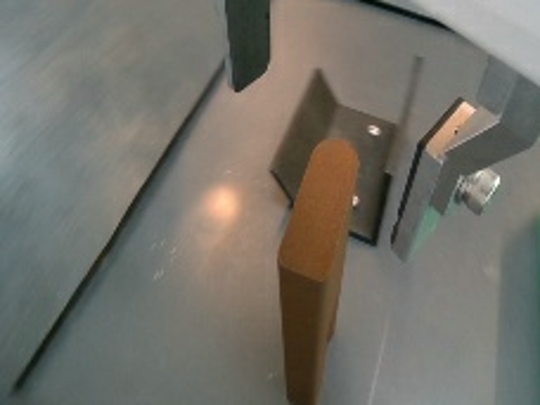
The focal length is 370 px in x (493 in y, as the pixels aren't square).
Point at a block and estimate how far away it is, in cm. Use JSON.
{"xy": [313, 249], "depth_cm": 16.1}
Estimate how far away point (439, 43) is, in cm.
47.5
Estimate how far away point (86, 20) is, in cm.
34.7
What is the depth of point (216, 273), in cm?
32.8
